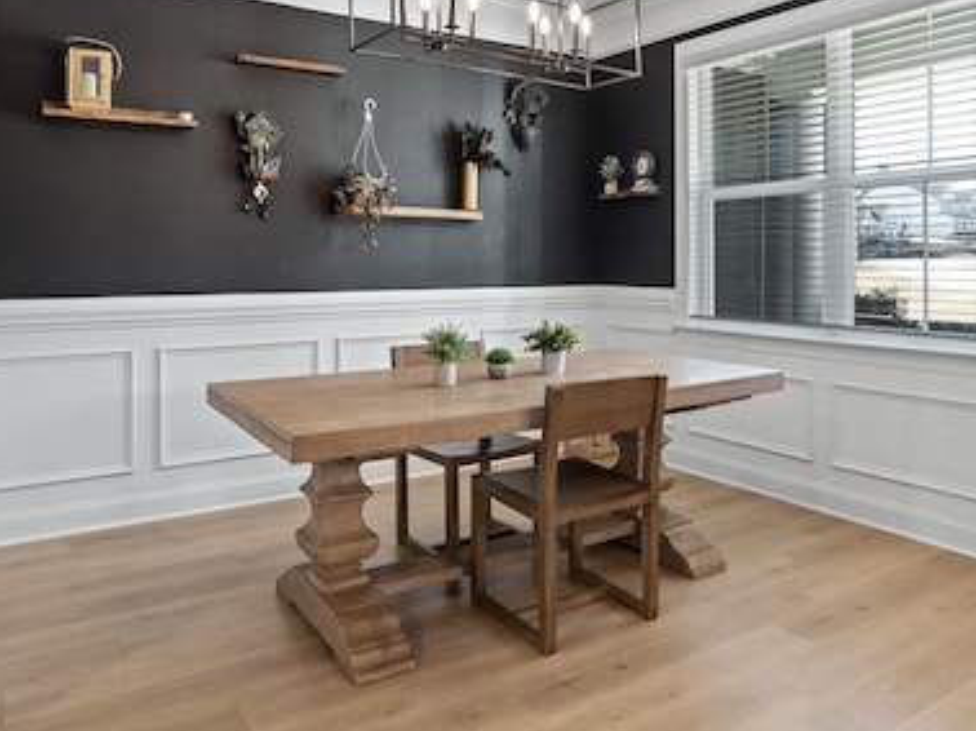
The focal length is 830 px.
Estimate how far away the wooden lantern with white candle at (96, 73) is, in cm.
359.6
